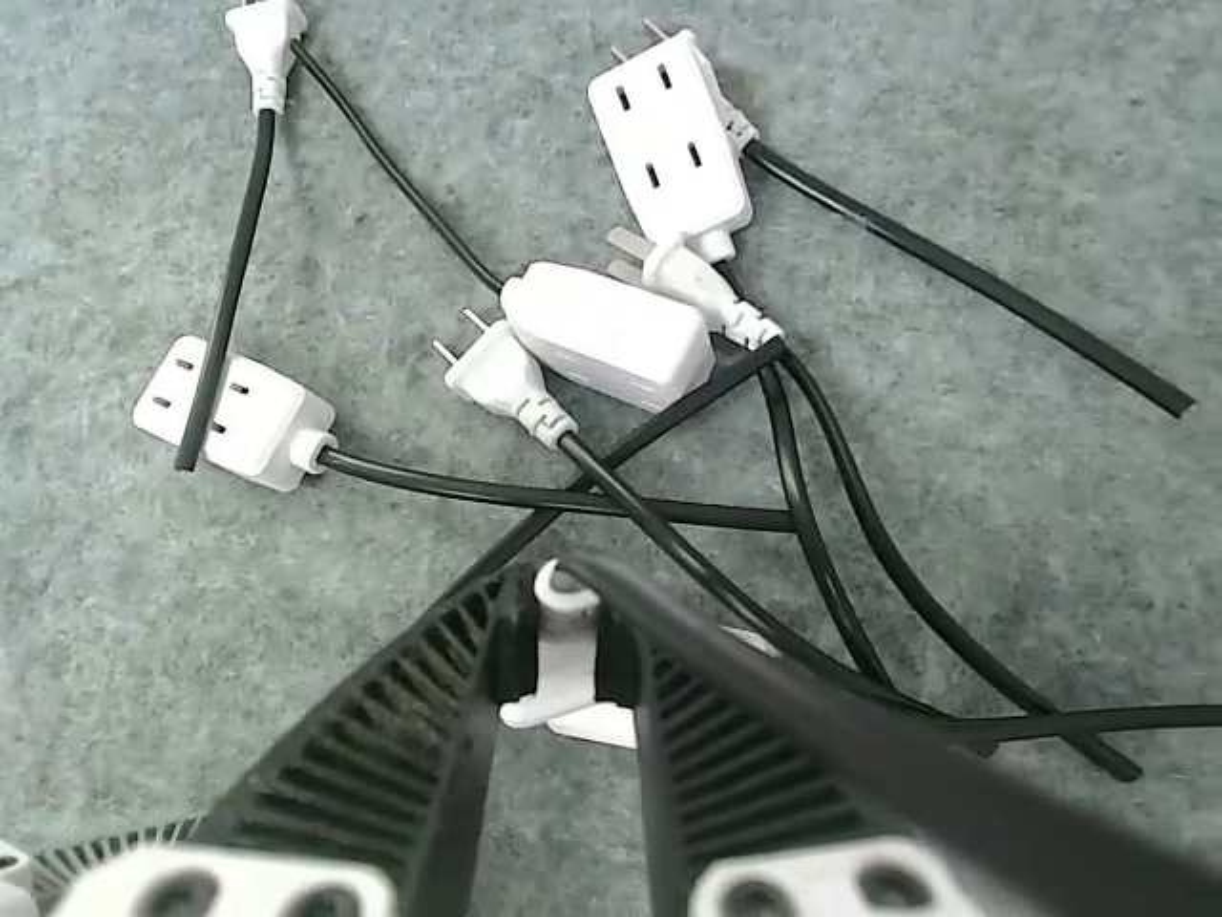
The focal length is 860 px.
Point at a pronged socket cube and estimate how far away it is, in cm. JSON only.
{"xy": [669, 134], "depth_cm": 22.4}
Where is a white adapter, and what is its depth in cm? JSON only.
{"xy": [602, 335], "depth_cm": 21.1}
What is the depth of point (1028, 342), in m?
0.21
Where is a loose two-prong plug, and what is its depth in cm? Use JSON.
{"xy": [501, 373], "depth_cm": 22.7}
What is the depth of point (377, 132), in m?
0.27
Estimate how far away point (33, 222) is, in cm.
29.3
